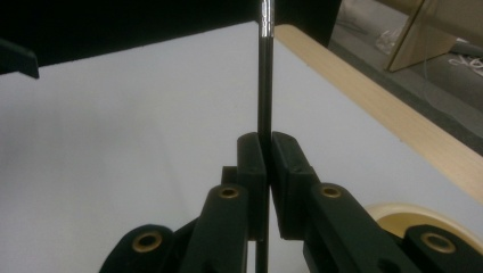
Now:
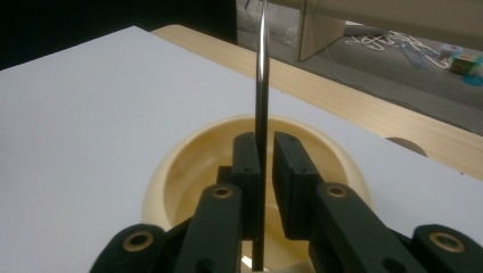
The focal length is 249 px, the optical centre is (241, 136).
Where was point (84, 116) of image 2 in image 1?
[214, 113]
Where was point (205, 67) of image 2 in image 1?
[323, 89]
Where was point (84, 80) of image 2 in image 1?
[212, 73]
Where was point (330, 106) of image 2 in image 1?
[447, 167]
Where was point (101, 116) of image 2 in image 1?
[228, 117]
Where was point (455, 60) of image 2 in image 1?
out of view
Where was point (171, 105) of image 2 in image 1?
[290, 123]
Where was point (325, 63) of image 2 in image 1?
[417, 79]
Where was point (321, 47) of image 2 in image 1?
[418, 60]
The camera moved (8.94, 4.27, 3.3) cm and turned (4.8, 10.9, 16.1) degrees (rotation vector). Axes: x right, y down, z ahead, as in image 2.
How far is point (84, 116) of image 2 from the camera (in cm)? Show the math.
In image 1: (214, 113)
Lens distortion: small
Without the rotation = (214, 113) rotated by (-4.8, -10.9, -16.1) degrees = (163, 149)
Parallax in x = 163 - 84 = 79 px
Pixels from centre = 163 - 241 = -78 px
Depth = (focal length * move right - pixels from centre * move ahead) / parallax = (249 * 8.94 - (-78) * 3.3) / 79 = (2226.06 - (-257.4)) / 79 = 2483.46 / 79 = 31.4 cm
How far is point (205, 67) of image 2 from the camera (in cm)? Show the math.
In image 1: (323, 89)
Lens distortion: small
Without the rotation = (323, 89) rotated by (-4.8, -10.9, -16.1) degrees = (260, 98)
Parallax in x = 260 - 205 = 55 px
Pixels from centre = 260 - 241 = 19 px
Depth = (focal length * move right - pixels from centre * move ahead) / parallax = (249 * 8.94 - 19 * 3.3) / 55 = (2226.06 - 62.7) / 55 = 2163.36 / 55 = 39.3 cm
